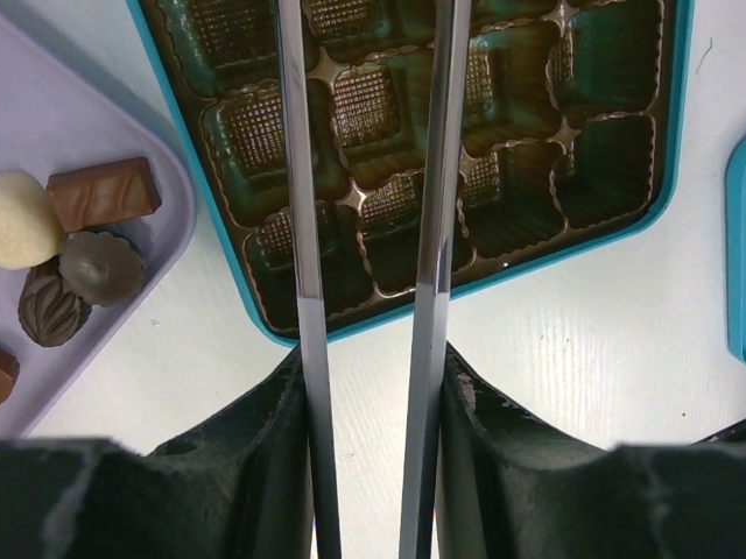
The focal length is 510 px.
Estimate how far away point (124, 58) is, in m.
0.179
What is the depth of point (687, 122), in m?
0.272
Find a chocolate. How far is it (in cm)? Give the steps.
Position in the image: (100, 195)
Edge pixels: (97, 166), (110, 222)
Size in the image = √((110 - 97)² + (222 - 166)²) = 57 px
Real size ≈ 2.1 cm
Depth = focal length · real size / size in the image = 510 · 2.1 / 57 = 18.8 cm
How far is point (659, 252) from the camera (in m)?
0.307
